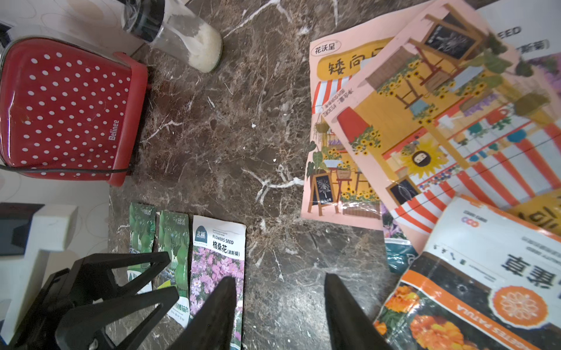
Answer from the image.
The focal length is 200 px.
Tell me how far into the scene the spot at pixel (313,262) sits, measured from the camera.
The scene depth at the spot at pixel (313,262) is 20.4 centimeters.
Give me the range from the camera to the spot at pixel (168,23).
Seen from the camera, the spot at pixel (168,23) lies at a depth of 24.0 centimeters.
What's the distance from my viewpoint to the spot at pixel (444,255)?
The image puts the spot at pixel (444,255) at a depth of 13.5 centimeters.
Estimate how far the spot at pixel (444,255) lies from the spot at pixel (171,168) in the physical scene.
The straight-line distance between the spot at pixel (171,168) and the spot at pixel (444,255) is 40.8 centimeters.
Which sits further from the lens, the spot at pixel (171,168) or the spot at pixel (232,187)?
In terms of distance to the camera, between the spot at pixel (232,187) and the spot at pixel (171,168) the larger belongs to the spot at pixel (171,168).
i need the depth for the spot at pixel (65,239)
The camera sees the spot at pixel (65,239) at a depth of 15.9 centimeters.
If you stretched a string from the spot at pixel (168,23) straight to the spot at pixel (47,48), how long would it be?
Taking depth into account, the spot at pixel (168,23) and the spot at pixel (47,48) are 24.6 centimeters apart.
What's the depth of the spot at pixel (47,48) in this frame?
The spot at pixel (47,48) appears at a camera distance of 31.3 centimeters.
